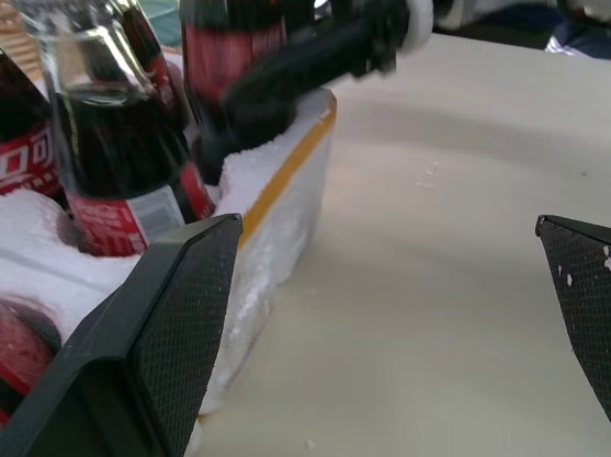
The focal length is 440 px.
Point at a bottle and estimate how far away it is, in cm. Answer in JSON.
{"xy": [230, 2], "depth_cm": 18.9}
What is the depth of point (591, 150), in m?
0.40
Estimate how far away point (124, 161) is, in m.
0.16
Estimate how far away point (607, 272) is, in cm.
7.6
